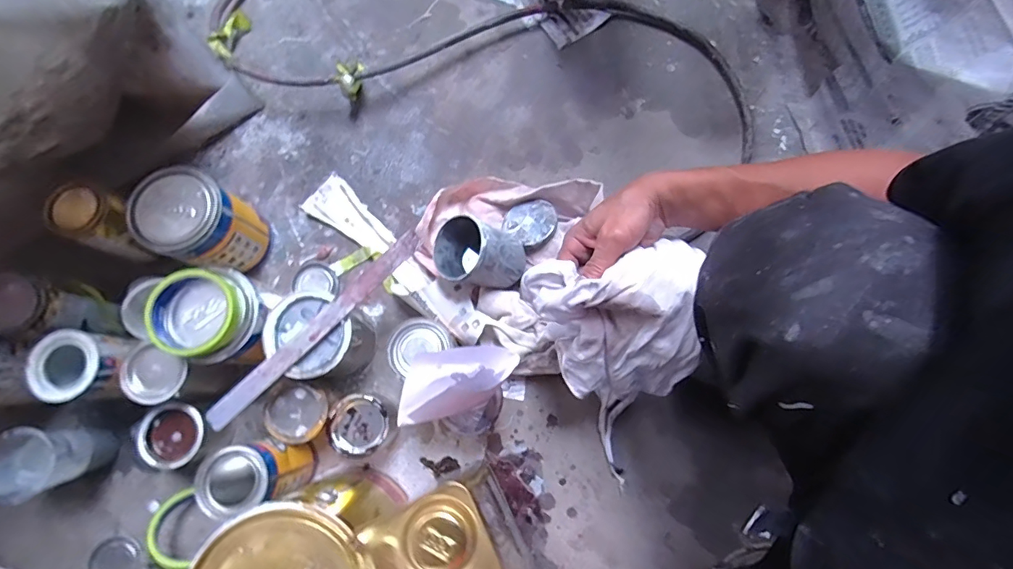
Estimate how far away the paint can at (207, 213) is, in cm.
59.9
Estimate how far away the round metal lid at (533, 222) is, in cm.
64.2
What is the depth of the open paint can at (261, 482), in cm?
54.7
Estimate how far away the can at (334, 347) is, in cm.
58.0
